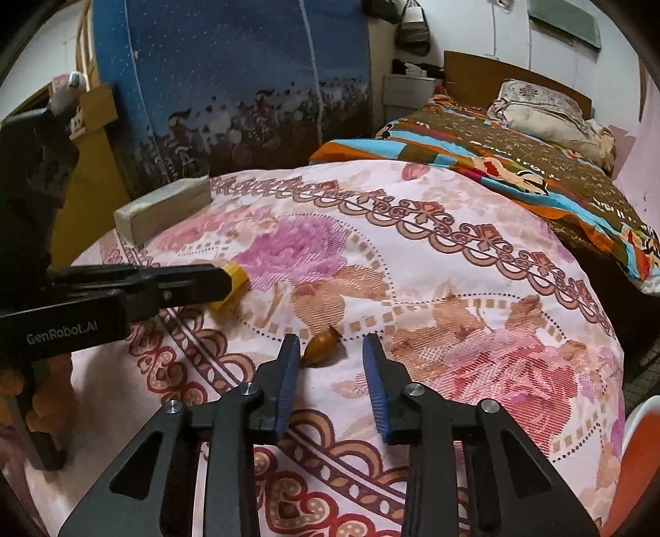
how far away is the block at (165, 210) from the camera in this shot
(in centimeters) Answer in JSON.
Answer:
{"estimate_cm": 24.6}
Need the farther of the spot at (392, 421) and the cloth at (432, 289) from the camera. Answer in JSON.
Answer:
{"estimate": "cloth at (432, 289)"}
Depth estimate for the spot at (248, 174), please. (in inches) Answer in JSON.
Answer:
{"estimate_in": 13.3}
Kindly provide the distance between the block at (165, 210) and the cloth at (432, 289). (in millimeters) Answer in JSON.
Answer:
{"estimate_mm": 285}
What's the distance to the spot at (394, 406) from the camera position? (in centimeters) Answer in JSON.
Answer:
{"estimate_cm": 7.1}
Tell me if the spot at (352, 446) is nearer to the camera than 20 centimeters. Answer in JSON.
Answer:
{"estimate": true}
